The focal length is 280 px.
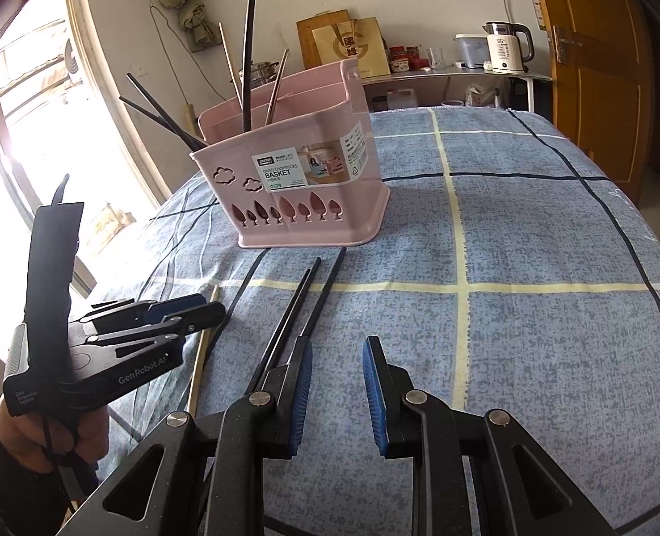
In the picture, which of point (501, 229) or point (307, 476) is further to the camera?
point (501, 229)

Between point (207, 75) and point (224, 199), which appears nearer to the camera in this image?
point (224, 199)

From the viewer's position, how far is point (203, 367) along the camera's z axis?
6.78 inches

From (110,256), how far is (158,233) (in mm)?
3282

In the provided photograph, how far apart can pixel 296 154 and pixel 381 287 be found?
0.108 meters

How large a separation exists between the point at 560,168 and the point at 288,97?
295 mm

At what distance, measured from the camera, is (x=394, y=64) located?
1.064 m

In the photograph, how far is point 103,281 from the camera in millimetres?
350

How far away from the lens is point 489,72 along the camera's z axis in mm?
755

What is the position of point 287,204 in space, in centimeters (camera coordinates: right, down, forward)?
(-3.4, -5.1, 21.8)

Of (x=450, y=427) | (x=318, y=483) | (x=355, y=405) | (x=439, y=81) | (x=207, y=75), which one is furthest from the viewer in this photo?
(x=207, y=75)

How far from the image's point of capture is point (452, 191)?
233mm

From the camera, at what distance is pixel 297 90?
22.3 centimetres

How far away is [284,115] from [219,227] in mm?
172

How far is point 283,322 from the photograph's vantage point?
18.2 centimetres

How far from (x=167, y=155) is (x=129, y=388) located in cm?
148.6

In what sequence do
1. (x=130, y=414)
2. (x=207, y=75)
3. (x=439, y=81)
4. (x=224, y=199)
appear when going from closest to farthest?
1. (x=130, y=414)
2. (x=224, y=199)
3. (x=439, y=81)
4. (x=207, y=75)

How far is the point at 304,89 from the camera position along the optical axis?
221 mm

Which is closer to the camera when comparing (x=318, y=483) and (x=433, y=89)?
(x=318, y=483)

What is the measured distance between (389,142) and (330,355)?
1.059ft

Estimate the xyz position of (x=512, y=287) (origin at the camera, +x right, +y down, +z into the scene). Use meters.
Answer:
(0.113, 0.012, 0.144)

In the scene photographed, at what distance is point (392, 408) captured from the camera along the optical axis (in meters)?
0.074

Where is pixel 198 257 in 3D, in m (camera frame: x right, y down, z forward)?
(-0.142, -0.012, 0.274)
